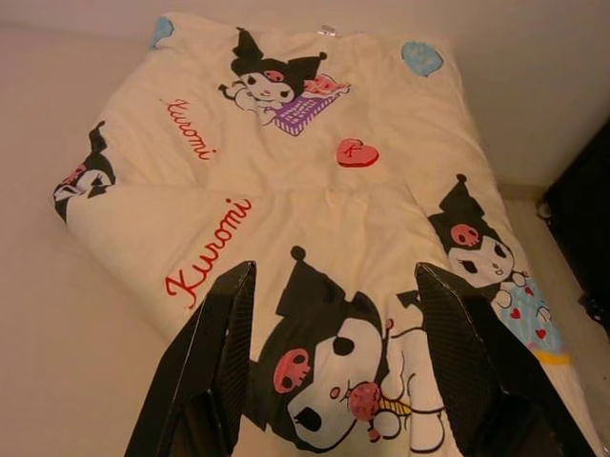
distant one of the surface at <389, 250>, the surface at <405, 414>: surface at <389, 250>
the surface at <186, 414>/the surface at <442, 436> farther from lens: surface at <442, 436>
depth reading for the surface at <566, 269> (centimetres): 105.1
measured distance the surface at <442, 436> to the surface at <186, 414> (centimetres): 29.6
